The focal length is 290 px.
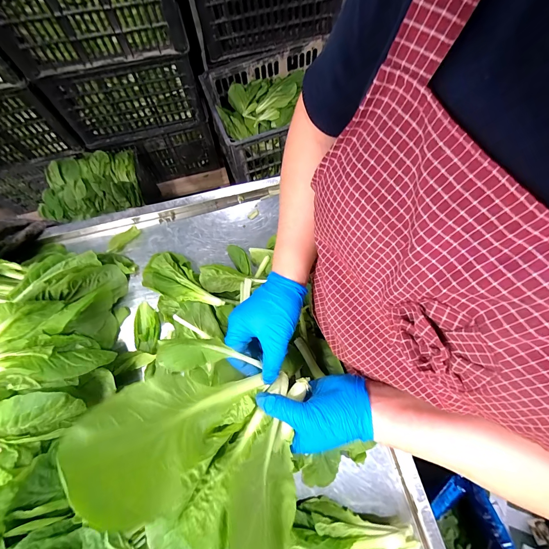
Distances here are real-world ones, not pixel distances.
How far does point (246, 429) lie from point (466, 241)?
0.282 m

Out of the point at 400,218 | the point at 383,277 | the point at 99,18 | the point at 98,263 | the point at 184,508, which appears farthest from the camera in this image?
the point at 99,18

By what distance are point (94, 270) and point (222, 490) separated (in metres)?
0.402

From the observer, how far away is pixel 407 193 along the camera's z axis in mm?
183

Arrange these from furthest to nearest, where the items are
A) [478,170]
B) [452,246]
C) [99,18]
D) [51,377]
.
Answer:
[99,18], [51,377], [452,246], [478,170]

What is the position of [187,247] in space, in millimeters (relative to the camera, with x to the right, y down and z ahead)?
(-169, -52, 555)

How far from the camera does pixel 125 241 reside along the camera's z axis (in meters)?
0.544

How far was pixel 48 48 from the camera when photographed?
32.97 inches

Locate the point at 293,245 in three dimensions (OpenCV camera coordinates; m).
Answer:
(0.023, -0.035, 0.346)

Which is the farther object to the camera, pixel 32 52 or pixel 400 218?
pixel 32 52

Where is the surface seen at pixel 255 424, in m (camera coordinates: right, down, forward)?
(-0.021, 0.165, 0.317)

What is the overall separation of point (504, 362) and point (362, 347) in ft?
0.446

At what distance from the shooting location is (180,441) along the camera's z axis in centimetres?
27.3

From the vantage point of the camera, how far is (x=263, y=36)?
102.5 centimetres

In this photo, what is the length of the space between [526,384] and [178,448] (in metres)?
0.275

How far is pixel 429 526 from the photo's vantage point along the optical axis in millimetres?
413

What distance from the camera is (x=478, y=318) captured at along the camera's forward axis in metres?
0.175

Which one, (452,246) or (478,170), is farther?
(452,246)

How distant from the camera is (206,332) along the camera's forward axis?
45.2 centimetres

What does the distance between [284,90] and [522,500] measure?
3.650 ft

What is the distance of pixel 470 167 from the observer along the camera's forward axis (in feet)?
0.483

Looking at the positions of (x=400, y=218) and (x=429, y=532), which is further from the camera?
(x=429, y=532)

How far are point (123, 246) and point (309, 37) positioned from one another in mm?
1004
